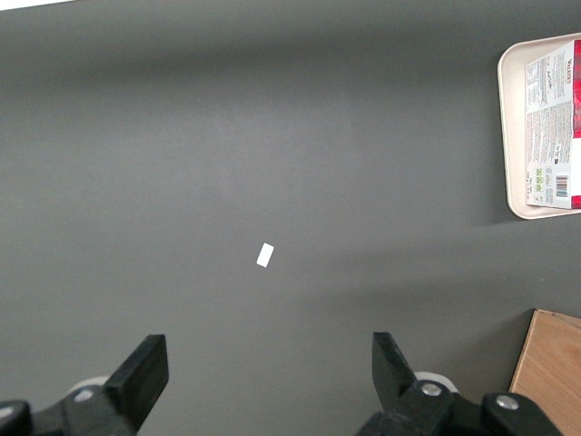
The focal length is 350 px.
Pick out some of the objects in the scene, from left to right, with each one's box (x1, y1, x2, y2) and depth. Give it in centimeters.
small white rectangle: [257, 243, 274, 268], 57.9 cm
white tray: [497, 33, 581, 220], 52.3 cm
white red box: [525, 40, 581, 209], 47.0 cm

